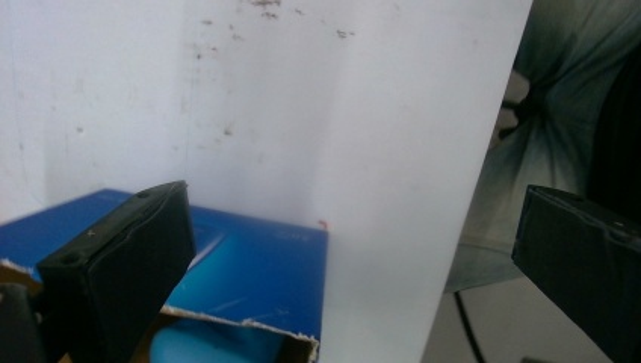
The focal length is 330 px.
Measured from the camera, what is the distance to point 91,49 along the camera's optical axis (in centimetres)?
31.4

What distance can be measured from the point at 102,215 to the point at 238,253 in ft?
0.42

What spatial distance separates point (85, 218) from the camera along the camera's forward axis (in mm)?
275

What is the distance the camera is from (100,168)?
344 mm

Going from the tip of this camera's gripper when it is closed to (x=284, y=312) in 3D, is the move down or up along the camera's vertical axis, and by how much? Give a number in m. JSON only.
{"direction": "down", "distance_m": 0.077}

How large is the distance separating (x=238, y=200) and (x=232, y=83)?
4.65 inches

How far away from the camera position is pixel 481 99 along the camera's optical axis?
0.31 m

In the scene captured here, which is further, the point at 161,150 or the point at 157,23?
the point at 161,150

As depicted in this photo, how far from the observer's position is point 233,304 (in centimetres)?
20.9

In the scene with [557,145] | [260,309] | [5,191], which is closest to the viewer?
[260,309]

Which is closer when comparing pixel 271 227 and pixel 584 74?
pixel 271 227

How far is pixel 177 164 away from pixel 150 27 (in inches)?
5.18

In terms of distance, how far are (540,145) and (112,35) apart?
0.54 metres

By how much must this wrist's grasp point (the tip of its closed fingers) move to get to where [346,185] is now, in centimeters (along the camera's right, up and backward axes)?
(1.7, 0.4, -22.5)

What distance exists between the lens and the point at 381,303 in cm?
37.1

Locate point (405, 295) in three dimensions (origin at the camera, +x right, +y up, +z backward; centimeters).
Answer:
(9.5, -12.8, -36.8)

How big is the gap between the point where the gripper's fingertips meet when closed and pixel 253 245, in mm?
194

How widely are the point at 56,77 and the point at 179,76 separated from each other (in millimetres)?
124

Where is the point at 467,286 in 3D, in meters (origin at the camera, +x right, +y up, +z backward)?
(0.215, -0.153, -0.478)

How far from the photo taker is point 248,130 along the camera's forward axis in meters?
0.33

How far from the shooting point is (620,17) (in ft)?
1.23

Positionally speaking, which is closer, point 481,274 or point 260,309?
point 260,309

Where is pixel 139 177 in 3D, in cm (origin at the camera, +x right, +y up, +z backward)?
(-19.1, 0.4, -34.5)

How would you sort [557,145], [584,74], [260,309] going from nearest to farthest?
[260,309] < [584,74] < [557,145]

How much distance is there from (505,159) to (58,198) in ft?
1.88

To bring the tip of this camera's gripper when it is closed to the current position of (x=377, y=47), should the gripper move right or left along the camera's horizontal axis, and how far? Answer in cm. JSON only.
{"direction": "right", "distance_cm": 4.3}

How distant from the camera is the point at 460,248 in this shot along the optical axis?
439mm
